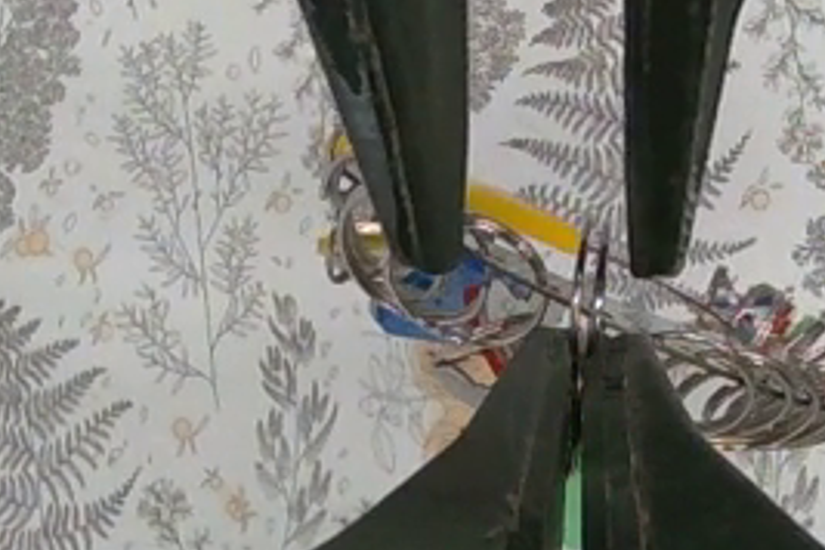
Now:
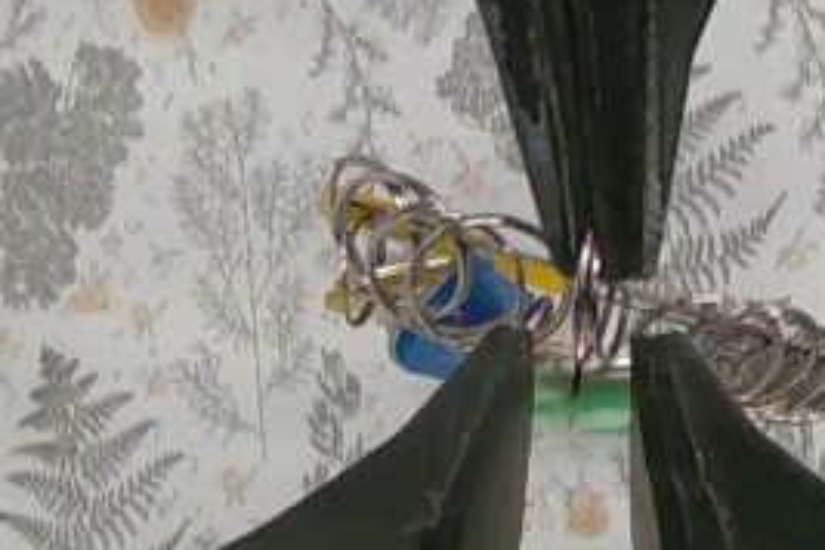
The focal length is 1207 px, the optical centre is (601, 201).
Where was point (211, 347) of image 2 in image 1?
[158, 292]
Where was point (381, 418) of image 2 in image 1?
[336, 365]
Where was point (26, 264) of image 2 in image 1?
out of view
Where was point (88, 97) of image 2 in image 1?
[21, 31]
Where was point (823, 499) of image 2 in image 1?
on the gripper
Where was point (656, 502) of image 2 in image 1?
on the gripper
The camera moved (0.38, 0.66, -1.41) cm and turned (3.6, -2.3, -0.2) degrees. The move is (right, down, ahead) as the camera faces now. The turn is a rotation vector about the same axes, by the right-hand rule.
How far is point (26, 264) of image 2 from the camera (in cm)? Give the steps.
In image 1: out of view, so can't triangulate
Estimated depth: about 56.7 cm
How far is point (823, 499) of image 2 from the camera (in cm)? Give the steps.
In image 1: it moves with the camera, so can't triangulate
Estimated depth: about 9.0 cm
